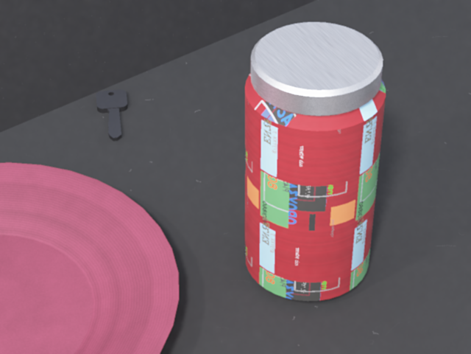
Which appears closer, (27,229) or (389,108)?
(27,229)

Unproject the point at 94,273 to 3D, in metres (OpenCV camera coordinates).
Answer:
(-0.078, 0.054, 0.613)

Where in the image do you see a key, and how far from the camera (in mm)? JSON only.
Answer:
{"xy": [113, 108], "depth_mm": 738}

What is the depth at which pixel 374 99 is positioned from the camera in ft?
1.76

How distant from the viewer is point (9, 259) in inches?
24.60

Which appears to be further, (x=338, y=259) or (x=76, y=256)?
(x=76, y=256)

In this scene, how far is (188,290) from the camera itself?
0.61 meters

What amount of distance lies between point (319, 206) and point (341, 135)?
0.145 feet

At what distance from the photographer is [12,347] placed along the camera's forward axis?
574 millimetres

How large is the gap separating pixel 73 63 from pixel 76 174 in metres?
0.56

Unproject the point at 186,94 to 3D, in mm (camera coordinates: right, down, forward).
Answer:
(-34, -57, 756)

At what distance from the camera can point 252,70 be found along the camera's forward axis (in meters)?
0.54

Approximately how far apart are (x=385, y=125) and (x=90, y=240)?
21.8 centimetres

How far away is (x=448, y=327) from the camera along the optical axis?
588 mm

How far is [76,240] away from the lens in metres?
0.63

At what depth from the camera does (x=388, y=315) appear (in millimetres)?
596

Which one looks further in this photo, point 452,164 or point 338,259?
point 452,164

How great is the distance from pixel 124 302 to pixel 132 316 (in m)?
0.01
